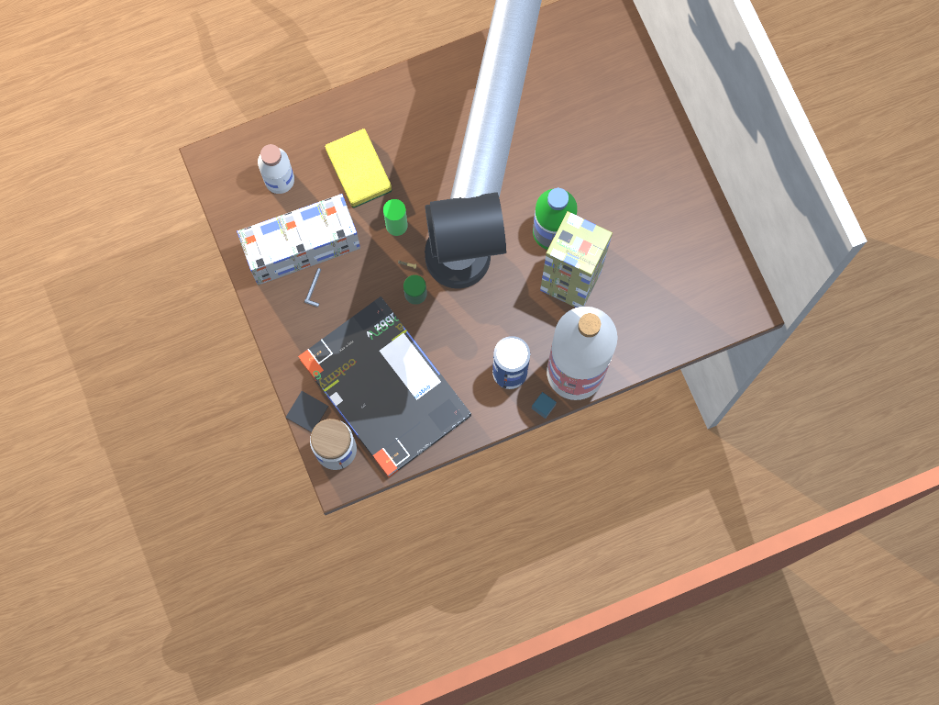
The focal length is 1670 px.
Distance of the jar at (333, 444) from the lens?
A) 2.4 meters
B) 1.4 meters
A
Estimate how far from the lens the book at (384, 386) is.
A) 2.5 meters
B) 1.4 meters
A
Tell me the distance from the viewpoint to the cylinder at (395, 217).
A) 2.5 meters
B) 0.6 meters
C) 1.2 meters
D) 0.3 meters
A
